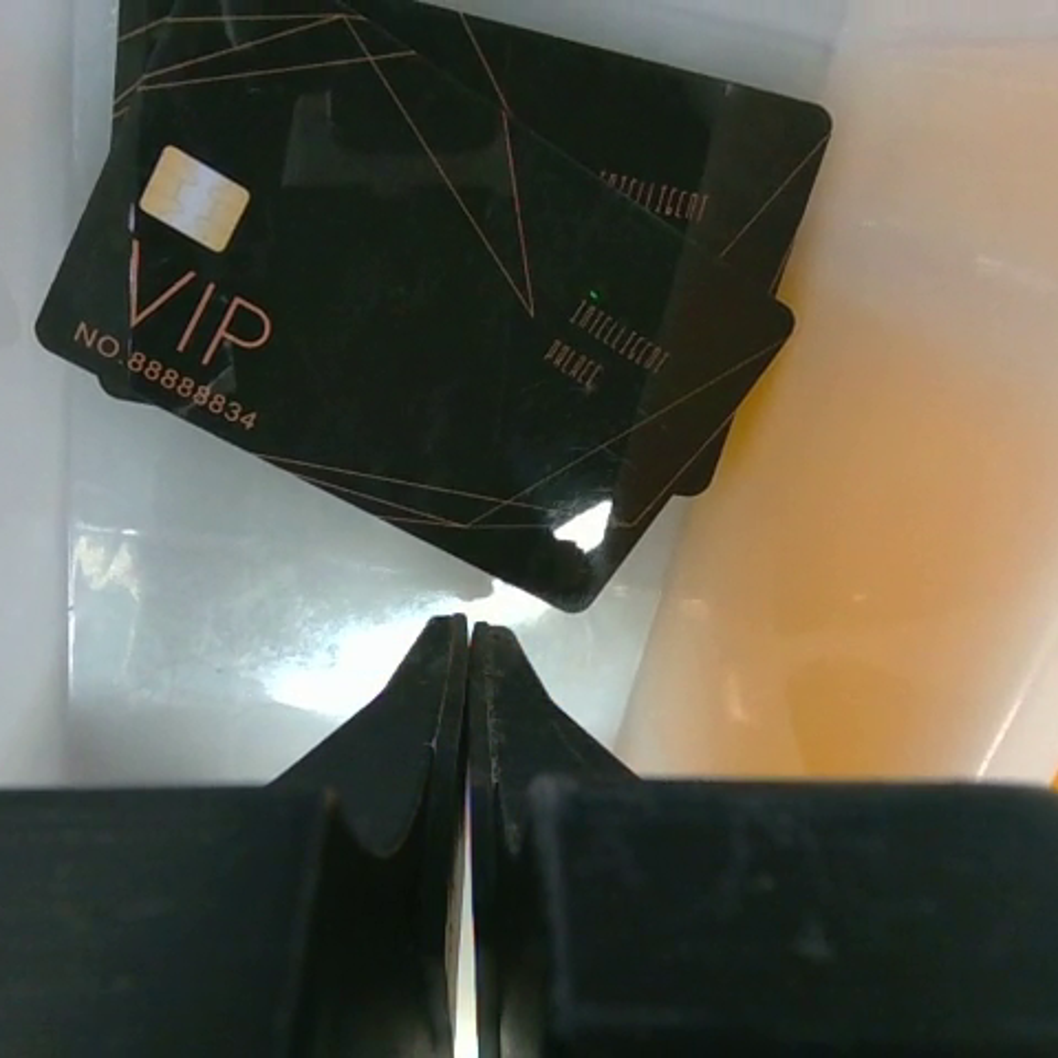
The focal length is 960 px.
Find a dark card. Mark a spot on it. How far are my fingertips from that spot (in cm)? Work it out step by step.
Where the fingertips would meet: pixel (460, 649), depth ≈ 14.9 cm
Dark card: pixel (360, 281), depth ≈ 12.0 cm
Forward = object depth - fingertip depth = 12.0 - 14.9 = -2.9 cm
Right of the fingertips ≈ -1.2 cm
Down from the fingertips ≈ -5.0 cm
Distance = √(forward² + right² + down²) = √((-2.9)² + (-1.2)² + (-5.0)²) = 5.9 cm
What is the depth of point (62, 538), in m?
0.148
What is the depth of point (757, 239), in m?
0.123
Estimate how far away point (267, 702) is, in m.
0.168
